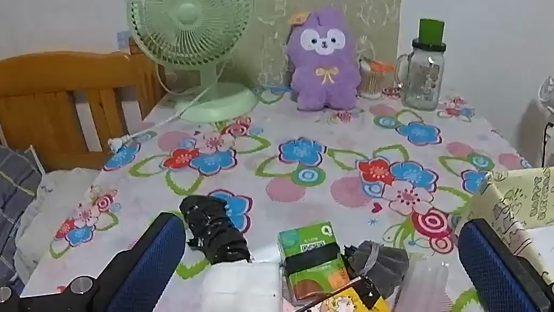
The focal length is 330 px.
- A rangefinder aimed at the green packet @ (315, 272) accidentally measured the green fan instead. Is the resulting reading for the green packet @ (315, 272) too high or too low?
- Too high.
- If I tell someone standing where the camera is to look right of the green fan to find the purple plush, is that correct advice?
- Yes.
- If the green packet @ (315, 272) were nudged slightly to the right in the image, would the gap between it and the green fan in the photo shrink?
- No.
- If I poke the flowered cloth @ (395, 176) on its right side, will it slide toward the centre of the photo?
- Yes.
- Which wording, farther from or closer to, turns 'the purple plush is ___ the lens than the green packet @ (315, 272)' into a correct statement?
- Farther from.
